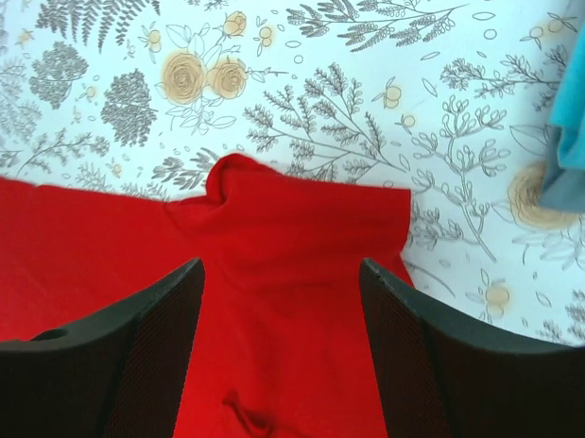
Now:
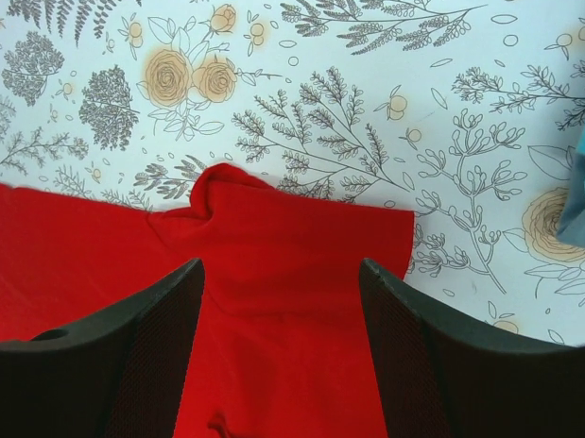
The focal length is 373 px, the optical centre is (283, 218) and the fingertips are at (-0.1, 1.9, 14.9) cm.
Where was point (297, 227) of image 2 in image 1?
[304, 208]
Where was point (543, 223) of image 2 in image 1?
[527, 194]
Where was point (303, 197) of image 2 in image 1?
[310, 181]
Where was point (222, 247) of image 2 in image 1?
[235, 230]
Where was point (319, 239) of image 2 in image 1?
[325, 218]
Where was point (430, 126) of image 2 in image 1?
[422, 112]
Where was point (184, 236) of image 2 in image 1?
[200, 221]
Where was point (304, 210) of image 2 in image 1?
[311, 192]
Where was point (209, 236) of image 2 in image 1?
[223, 220]
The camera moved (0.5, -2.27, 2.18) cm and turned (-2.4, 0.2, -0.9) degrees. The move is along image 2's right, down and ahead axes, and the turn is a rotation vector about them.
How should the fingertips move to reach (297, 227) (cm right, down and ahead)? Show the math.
Match in image 1: (304, 208)
Lens distortion: small
Corrected for the turn = (304, 208) rotated by (2.4, -0.2, 0.9) degrees = (303, 193)
Shift in y = 193 - 227 = -34 px
Pixels from centre = 193 - 218 = -25 px
Depth = (focal length * move down - pixels from centre * move ahead) / shift = (373 * (-2.27) - (-25) * 2.18) / (-34) = (-846.71 - (-54.5)) / (-34) = -792.21 / (-34) = 23.3 cm
Right of the camera = (x - centre x) * depth / focal length = (297 - 283) * 23.3 / 373 = 0.9 cm
Down from the camera = (y - centre y) * depth / focal length = (227 - 218) * 23.3 / 373 = 0.6 cm
Offset = (right, down, depth) - fingertips = (0.9, 0.6, 23.3) - (-0.1, 1.9, 14.9) = (1.0, -1.3, 8.4) cm
Between the fingers? no
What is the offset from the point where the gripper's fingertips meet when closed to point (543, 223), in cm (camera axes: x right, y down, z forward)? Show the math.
Match in image 1: (527, 194)
Lens distortion: small
Corrected for the turn = (527, 194) rotated by (2.4, -0.2, 0.9) degrees = (526, 182)
Shift in y = 182 - 223 = -41 px
Pixels from centre = 182 - 218 = -36 px
Depth = (focal length * move down - pixels from centre * move ahead) / shift = (373 * (-2.27) - (-36) * 2.18) / (-41) = (-846.71 - (-78.48)) / (-41) = -768.23 / (-41) = 18.7 cm
Right of the camera: about 13.2 cm
Down from the camera: about 0.2 cm
Offset = (right, down, depth) - fingertips = (13.2, 0.2, 18.7) - (-0.1, 1.9, 14.9) = (13.3, -1.7, 3.8) cm
Between the fingers? no
